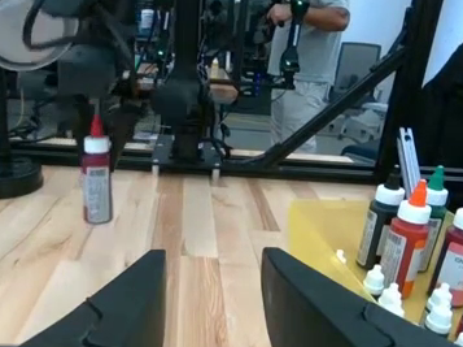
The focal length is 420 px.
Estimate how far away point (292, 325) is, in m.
0.085
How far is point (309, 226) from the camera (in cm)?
42.0
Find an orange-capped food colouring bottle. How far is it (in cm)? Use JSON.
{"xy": [405, 244], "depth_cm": 41.0}
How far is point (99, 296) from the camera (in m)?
0.078
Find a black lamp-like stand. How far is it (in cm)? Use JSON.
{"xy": [1, 174], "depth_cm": 61.5}
